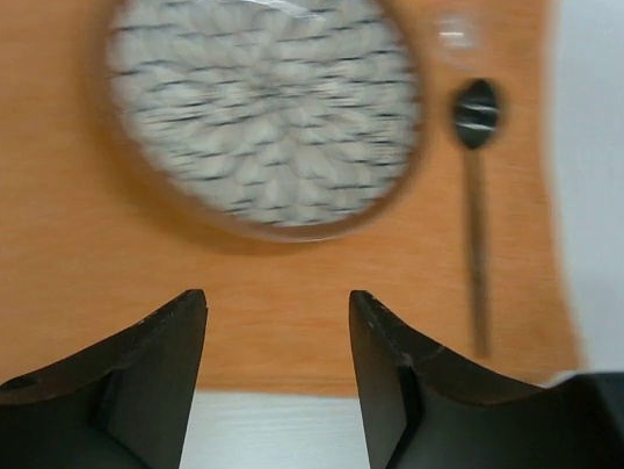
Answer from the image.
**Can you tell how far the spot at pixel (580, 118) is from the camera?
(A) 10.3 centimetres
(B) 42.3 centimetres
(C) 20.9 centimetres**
B

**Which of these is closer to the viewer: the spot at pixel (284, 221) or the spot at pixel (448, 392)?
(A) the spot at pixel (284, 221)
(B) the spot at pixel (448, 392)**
B

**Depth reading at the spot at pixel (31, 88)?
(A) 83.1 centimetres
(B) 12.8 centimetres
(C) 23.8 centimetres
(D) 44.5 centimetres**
C

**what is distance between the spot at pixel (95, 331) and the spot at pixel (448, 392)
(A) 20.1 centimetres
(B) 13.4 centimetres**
A

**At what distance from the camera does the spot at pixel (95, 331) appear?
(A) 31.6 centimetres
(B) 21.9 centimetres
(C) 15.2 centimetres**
B

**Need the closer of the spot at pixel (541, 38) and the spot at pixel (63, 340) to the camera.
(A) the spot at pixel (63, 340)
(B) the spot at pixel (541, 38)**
A

